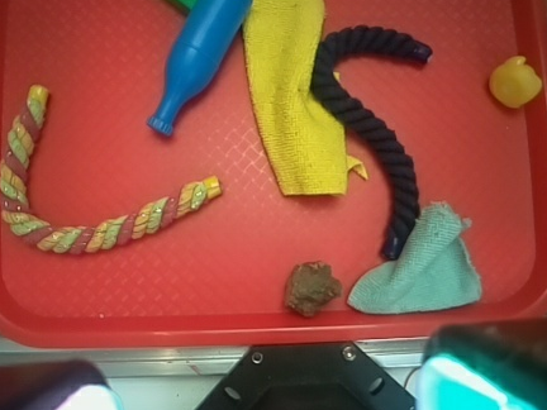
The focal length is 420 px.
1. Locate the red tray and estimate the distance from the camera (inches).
<143, 298>, 11 inches
